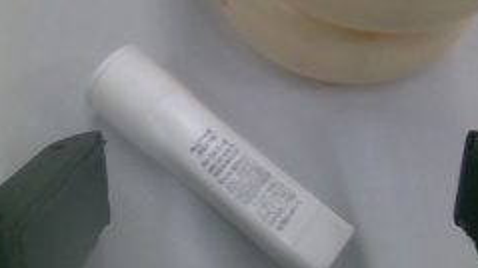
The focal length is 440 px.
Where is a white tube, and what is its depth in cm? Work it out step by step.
Pixel: (139, 99)
Edge pixels: (100, 65), (333, 260)
Size in pixels = √((333 - 100)² + (260 - 65)²) = 304 px
Physical size ≈ 8.7 cm
Distance from the camera = focal length · physical size / size in pixels = 440 · 8.7 / 304 = 12.6 cm
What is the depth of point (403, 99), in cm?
16.2
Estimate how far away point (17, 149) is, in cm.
14.0
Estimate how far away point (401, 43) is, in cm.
13.2
